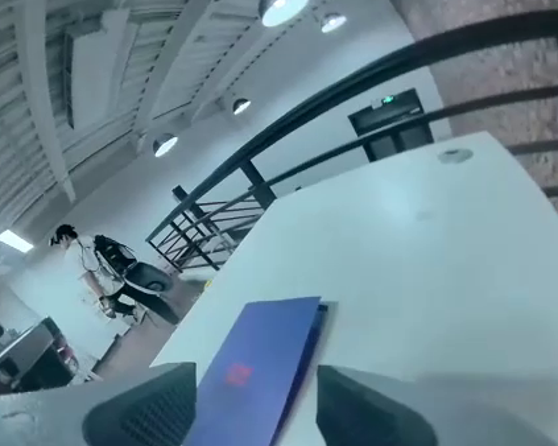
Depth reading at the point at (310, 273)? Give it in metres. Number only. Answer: 0.279
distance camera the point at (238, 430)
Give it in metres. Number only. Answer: 0.121
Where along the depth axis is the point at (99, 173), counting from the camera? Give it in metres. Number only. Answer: 3.439
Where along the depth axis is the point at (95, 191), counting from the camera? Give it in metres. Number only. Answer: 3.352
